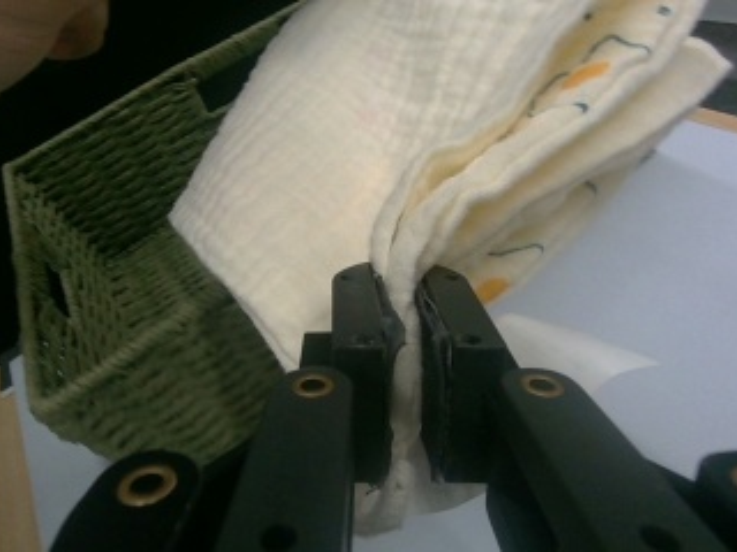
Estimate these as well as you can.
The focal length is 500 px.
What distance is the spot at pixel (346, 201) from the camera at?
Seen from the camera, the spot at pixel (346, 201) lies at a depth of 144 millimeters.
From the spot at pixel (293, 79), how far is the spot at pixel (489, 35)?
Taking depth into account, the spot at pixel (293, 79) and the spot at pixel (489, 35) are 69 millimeters apart.
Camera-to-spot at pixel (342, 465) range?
The estimated depth of the spot at pixel (342, 465) from the camera is 56 millimeters.
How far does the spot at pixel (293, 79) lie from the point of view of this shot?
In camera coordinates, the spot at pixel (293, 79) has a depth of 173 millimeters.
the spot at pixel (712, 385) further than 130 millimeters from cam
Yes.
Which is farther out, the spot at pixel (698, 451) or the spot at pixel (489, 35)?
When the spot at pixel (698, 451) and the spot at pixel (489, 35) are compared by camera distance, the farther is the spot at pixel (698, 451).
